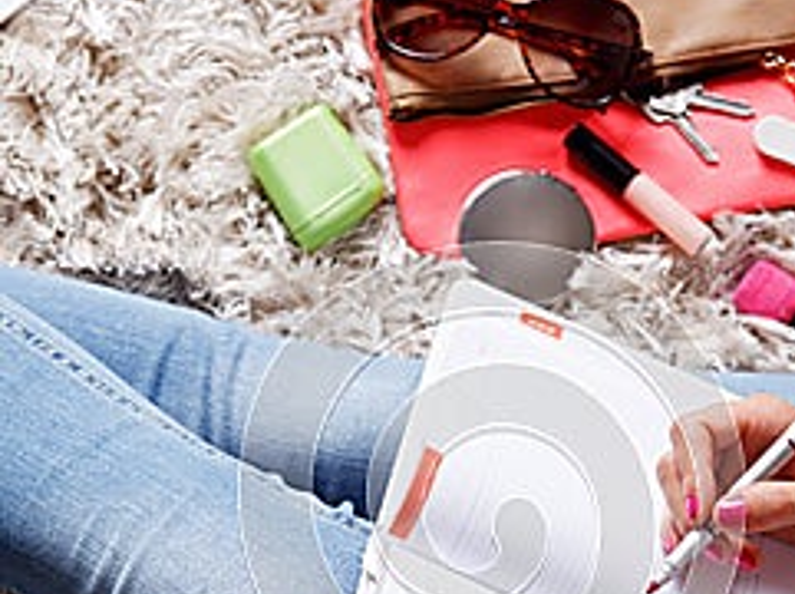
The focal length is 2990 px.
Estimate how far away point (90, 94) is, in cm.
145.9
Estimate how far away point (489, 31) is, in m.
1.433
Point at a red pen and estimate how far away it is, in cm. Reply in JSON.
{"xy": [793, 437], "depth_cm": 118.7}
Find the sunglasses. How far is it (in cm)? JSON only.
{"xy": [539, 28], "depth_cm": 143.4}
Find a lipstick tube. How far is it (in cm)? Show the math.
Pixel: (638, 189)
Endpoints: (569, 133), (704, 242)
Span in the image = √((704 - 569)² + (242 - 133)²) = 174 px
Actual span ≈ 8.3 cm
Depth = focal length · actual span / span in the image = 2990 · 8.3 / 174 = 142.6 cm
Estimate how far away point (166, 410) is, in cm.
130.3
